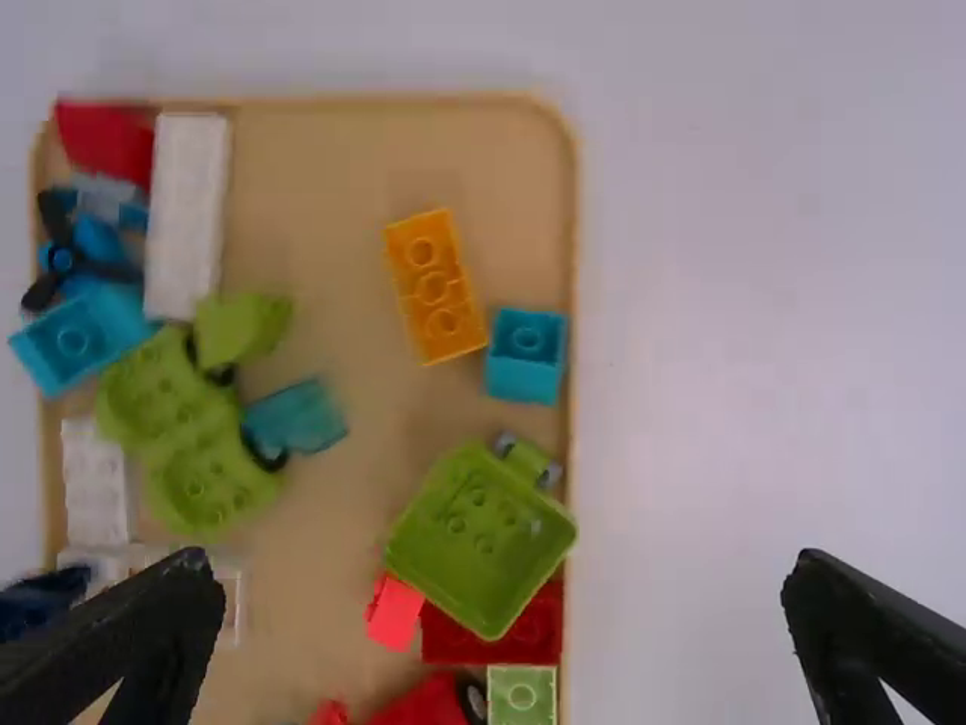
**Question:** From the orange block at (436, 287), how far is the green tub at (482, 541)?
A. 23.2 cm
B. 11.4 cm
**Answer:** B. 11.4 cm

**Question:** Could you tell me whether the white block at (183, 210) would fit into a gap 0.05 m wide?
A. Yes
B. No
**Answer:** A. Yes

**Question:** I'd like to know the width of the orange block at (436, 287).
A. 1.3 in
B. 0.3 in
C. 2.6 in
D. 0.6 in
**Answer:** A. 1.3 in

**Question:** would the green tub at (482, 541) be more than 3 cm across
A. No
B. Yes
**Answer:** B. Yes

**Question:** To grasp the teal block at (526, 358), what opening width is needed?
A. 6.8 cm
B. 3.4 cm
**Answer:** B. 3.4 cm

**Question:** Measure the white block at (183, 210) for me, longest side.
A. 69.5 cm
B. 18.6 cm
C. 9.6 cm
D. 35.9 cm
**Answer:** C. 9.6 cm

